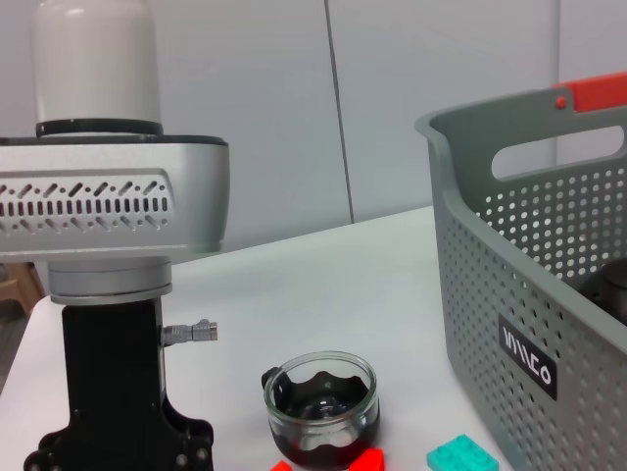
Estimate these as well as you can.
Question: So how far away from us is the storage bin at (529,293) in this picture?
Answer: 28.1 cm

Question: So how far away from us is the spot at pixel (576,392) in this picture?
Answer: 26.1 cm

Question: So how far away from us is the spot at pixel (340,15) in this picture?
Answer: 65.2 cm

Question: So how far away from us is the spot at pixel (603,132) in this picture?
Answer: 78.2 cm

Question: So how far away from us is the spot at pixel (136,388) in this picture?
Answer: 26.7 cm

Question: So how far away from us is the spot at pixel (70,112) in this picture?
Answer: 25.0 cm

